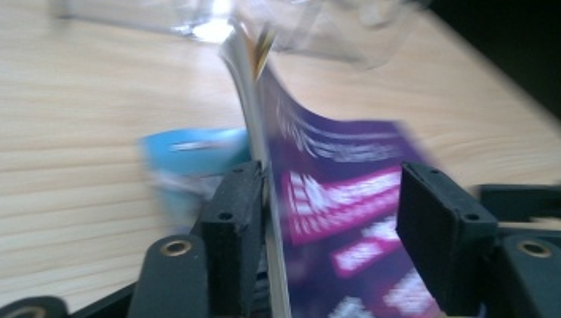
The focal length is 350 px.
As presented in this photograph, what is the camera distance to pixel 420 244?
8.4 cm

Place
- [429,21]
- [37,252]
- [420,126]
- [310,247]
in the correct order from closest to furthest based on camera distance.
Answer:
[37,252], [310,247], [420,126], [429,21]

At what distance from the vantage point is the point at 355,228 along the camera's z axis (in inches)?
6.54

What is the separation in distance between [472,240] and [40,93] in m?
0.18

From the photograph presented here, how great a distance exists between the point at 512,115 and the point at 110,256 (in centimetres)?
47.8

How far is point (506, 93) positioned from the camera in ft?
1.59

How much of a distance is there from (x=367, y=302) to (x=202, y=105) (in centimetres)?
13.4

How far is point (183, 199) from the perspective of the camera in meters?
0.15

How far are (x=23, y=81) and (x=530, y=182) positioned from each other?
0.38 m

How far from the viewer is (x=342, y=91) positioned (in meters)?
0.28

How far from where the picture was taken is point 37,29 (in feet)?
0.62

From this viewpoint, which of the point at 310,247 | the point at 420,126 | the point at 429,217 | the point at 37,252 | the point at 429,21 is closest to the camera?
the point at 429,217

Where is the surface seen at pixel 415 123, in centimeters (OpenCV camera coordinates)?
(11.7, -3.1, 29.3)

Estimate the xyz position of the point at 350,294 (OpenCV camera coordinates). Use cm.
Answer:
(2.8, 5.5, 13.7)

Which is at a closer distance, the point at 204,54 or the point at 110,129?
the point at 110,129

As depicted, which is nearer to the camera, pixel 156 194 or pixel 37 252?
pixel 37 252

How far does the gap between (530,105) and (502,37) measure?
0.684ft

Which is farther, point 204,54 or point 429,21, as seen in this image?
point 429,21

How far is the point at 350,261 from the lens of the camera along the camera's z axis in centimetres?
15.0

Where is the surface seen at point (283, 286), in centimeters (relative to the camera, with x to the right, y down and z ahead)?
(0.1, 3.6, 9.5)

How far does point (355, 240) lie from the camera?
16.0cm

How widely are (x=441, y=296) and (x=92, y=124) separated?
0.509ft

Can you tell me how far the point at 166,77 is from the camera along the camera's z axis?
0.666ft
